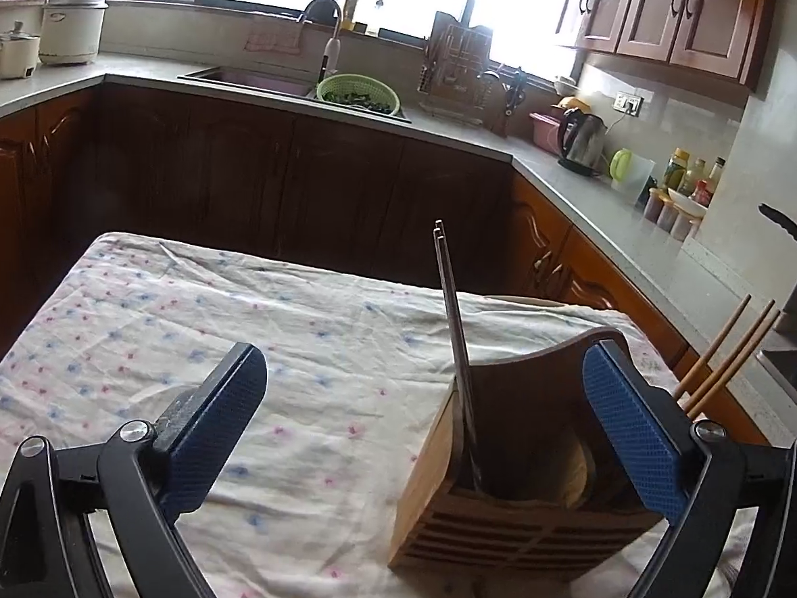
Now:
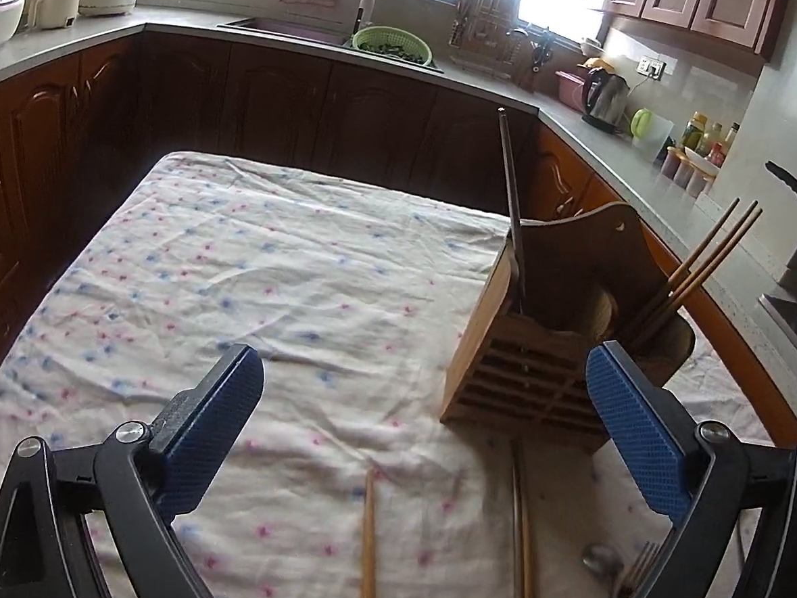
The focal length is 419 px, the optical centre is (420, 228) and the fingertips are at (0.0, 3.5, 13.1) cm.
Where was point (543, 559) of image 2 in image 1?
out of view
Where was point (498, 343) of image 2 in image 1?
[444, 516]
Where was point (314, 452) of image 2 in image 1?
out of view
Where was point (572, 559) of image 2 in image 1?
out of view
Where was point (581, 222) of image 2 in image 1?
[545, 357]
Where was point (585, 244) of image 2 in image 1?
[552, 376]
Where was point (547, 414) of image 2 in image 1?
[512, 563]
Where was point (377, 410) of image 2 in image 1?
[314, 559]
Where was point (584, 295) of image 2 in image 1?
[555, 437]
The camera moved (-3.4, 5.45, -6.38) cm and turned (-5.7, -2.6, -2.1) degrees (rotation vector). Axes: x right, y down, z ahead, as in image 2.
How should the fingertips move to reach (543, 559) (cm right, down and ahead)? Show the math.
In image 1: out of view, so can't triangulate
Depth: about 20.4 cm
Right of the camera: about 8.2 cm
Down from the camera: about 22.0 cm
From the fingertips = (right, down, depth) - fingertips = (8.2, 22.0, 20.4) - (0.0, 3.5, 13.1) = (8.2, 18.5, 7.3) cm
Is that point where the fingertips would close? no
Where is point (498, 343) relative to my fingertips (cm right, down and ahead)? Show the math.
In image 1: (444, 516)
Lens distortion: too large to triangulate
Depth: about 25.0 cm
Right of the camera: about 4.8 cm
Down from the camera: about 7.1 cm
From the fingertips = (right, down, depth) - fingertips = (4.8, 7.1, 25.0) - (0.0, 3.5, 13.1) = (4.8, 3.6, 11.9) cm
Is that point where the fingertips would close? no
